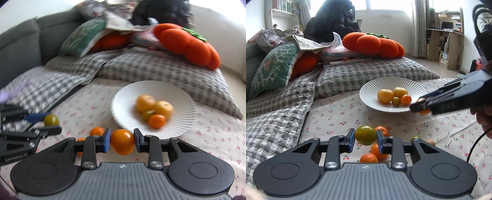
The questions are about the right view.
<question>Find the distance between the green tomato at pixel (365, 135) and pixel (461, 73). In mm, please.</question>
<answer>2207 mm.</answer>
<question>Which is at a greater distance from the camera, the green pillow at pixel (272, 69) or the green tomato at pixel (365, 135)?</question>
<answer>The green pillow.</answer>
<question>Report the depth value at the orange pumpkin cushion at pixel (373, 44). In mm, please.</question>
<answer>493 mm.</answer>
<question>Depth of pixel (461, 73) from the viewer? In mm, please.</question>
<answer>1432 mm.</answer>
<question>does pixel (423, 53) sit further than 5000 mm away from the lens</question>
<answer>Nope.</answer>
